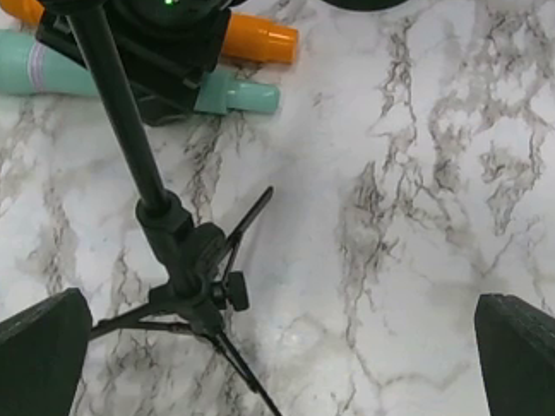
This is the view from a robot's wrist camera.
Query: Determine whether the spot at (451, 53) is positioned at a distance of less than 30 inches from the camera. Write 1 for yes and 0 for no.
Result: 1
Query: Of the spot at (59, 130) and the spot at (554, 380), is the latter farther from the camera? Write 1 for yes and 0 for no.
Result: 0
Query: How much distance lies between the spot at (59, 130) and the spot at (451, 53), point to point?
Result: 11.9 inches.
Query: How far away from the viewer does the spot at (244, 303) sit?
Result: 14.2 inches.
